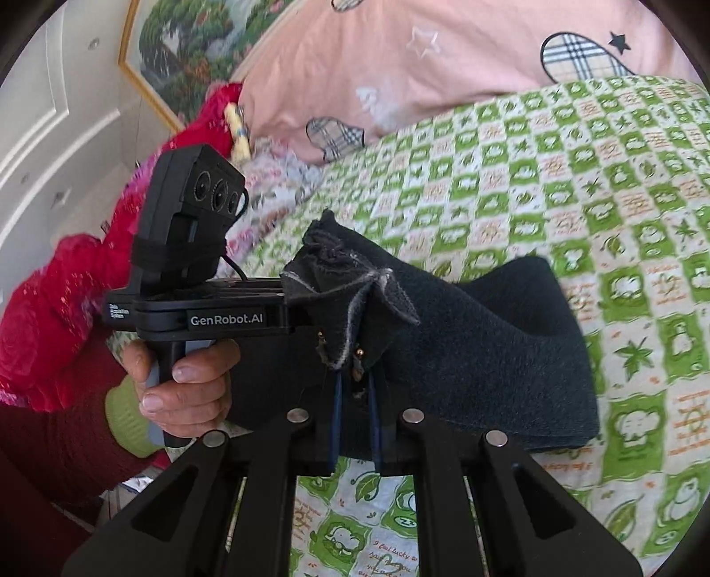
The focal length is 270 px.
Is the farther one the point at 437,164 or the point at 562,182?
the point at 437,164

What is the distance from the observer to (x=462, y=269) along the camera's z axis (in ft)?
0.75

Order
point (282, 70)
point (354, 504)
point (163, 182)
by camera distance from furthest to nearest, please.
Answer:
point (282, 70) → point (354, 504) → point (163, 182)

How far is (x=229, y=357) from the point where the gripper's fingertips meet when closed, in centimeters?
7.6

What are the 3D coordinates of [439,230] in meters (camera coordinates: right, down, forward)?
(0.097, -0.069, 0.284)

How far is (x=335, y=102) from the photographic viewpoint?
471 mm

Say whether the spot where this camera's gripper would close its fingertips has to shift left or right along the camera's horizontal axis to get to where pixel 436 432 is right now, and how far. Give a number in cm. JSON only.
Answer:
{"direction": "right", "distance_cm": 2.3}

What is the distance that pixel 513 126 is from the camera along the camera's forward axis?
280 mm

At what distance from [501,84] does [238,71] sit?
0.93m

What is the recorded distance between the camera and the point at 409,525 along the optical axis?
0.12m

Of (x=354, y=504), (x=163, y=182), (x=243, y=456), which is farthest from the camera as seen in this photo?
(x=354, y=504)

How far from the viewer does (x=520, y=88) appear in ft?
0.93

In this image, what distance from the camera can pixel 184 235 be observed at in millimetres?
123

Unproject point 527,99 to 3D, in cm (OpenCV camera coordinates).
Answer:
(26.4, -29.1, 26.7)

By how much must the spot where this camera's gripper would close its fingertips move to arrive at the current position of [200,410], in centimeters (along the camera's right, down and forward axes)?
(-9.3, 3.5, 0.8)

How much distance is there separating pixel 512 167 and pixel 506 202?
0.210 feet

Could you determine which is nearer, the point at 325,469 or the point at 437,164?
the point at 325,469

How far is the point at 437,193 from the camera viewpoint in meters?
0.33

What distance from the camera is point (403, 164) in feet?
1.31

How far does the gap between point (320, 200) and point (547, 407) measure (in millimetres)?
528

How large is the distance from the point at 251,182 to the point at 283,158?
0.443 ft

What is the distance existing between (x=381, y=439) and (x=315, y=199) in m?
0.55

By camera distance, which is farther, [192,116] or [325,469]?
[192,116]

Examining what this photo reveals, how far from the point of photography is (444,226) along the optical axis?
0.28 metres

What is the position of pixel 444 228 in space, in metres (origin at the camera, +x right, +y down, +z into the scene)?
(0.101, -0.071, 0.281)

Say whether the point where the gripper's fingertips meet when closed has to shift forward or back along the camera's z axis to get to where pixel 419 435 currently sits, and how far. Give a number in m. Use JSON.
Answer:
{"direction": "back", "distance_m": 0.061}

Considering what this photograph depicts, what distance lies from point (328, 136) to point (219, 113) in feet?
1.31
